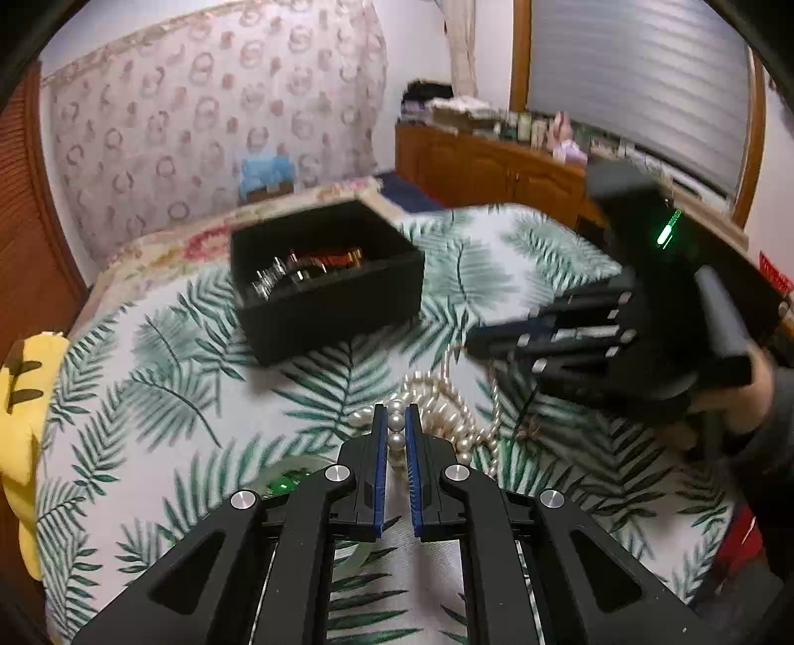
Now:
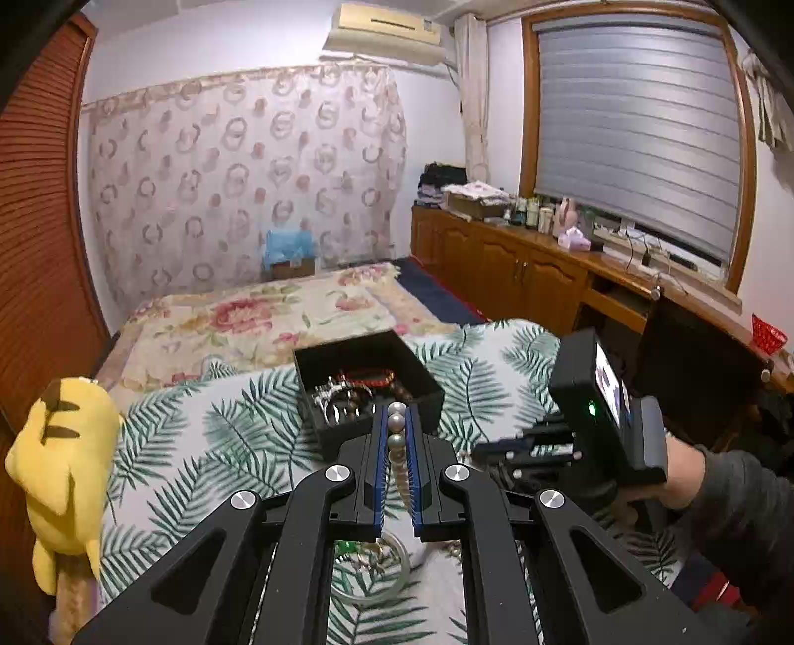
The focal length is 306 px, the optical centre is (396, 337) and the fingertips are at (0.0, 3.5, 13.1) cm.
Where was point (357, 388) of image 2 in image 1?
[309, 266]
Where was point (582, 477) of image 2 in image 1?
[648, 364]
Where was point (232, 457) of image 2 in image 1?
[155, 373]
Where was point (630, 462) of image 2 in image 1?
[711, 345]
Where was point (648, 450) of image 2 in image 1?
[728, 332]
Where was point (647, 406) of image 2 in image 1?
[711, 280]
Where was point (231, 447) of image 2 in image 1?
[156, 361]
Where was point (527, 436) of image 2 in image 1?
[546, 315]
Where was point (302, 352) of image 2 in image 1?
[243, 231]
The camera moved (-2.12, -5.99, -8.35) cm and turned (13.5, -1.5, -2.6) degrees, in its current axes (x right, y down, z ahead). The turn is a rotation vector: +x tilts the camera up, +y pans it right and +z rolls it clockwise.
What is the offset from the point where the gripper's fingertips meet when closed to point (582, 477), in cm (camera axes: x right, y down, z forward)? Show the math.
In image 1: (648, 364)
Lens distortion: noticeable, but triangulation still works here
Corrected for the turn = (648, 364) rotated by (-13.5, 1.5, 2.6) degrees = (673, 454)
Shift in x = 673 - 582 = 91 px
Pixels from centre = 673 - 396 = 277 px
Depth = (focal length × move right - pixels from centre × move ahead) / shift = (306 × (-2.12) - 277 × (-8.35)) / 91 = (-648.72 - (-2312.95)) / 91 = 1664.23 / 91 = 18.3 cm
Right of the camera ≈ 14.1 cm
Down from the camera ≈ 10.6 cm
Offset = (right, down, depth) - fingertips = (14.1, 10.6, 18.3) - (0.0, 3.5, 13.1) = (14.1, 7.1, 5.2) cm
Between the fingers? no
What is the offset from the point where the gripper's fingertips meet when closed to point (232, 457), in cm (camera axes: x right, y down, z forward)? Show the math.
In image 1: (155, 373)
Lens distortion: too large to triangulate
Depth by eye ≈ 26.6 cm
Right of the camera ≈ -17.0 cm
Down from the camera ≈ 12.3 cm
Offset = (right, down, depth) - fingertips = (-17.0, 12.3, 26.6) - (0.0, 3.5, 13.1) = (-17.0, 8.8, 13.5) cm
Between the fingers? no
